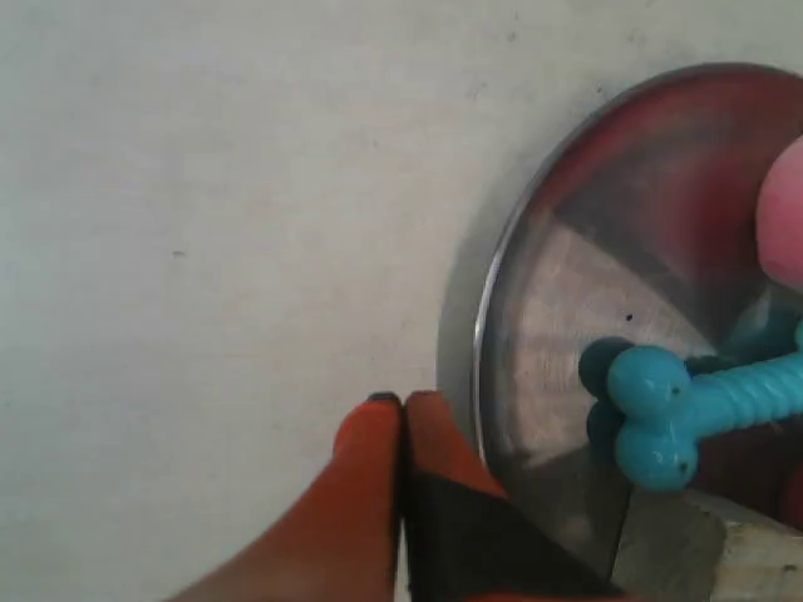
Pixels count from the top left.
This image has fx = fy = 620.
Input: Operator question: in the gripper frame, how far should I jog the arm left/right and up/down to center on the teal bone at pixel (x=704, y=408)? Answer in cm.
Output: 12 cm right / 6 cm down
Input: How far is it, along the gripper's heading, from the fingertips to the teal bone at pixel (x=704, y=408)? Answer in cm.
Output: roughly 11 cm
